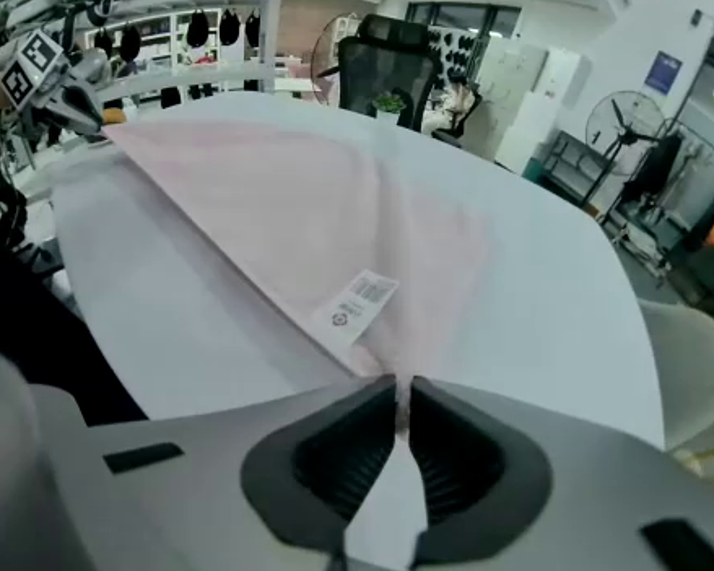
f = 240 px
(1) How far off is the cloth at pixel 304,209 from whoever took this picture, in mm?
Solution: 255 millimetres
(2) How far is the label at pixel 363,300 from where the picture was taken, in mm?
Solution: 189 millimetres
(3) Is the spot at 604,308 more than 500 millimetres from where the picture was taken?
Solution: no
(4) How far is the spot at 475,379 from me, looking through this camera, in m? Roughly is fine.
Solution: 0.17 metres
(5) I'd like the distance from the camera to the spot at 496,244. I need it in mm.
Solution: 281 millimetres
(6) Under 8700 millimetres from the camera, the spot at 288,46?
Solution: yes
